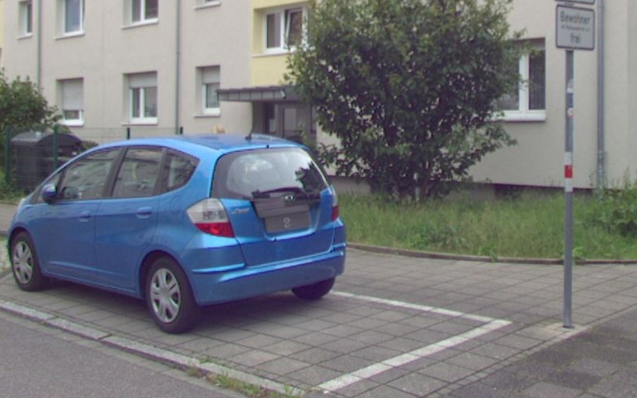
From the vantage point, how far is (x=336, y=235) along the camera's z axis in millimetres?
6707

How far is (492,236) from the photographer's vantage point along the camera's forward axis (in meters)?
9.78

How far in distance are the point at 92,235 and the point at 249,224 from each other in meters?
1.67

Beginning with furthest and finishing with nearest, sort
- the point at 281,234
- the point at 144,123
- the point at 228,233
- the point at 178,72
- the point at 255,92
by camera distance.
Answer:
the point at 144,123 → the point at 178,72 → the point at 255,92 → the point at 281,234 → the point at 228,233

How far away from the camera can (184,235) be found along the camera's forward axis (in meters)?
6.17

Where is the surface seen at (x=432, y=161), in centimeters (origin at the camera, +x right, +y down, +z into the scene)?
(172, -57, 1213)

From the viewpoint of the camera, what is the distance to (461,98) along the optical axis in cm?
1204

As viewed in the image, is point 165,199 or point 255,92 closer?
point 165,199

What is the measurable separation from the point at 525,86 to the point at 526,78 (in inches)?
64.7

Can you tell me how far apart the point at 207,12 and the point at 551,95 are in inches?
392

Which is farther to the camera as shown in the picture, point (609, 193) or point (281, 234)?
point (609, 193)

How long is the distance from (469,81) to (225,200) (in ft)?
21.0

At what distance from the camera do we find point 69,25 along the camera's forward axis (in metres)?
26.0

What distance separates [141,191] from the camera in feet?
23.6

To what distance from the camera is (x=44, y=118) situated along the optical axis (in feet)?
75.0

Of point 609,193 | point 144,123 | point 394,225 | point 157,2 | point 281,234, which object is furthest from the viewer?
point 157,2

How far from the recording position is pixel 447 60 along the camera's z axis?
36.7 feet

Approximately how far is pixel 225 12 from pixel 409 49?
9.26 m

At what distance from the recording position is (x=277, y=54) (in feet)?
62.2

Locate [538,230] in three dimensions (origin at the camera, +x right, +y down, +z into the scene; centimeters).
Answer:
(265, 37, 966)

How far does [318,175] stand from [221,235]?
3.87 feet

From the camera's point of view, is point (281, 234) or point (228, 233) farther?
point (281, 234)

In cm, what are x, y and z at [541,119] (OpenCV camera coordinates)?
(395, -137, 1407)
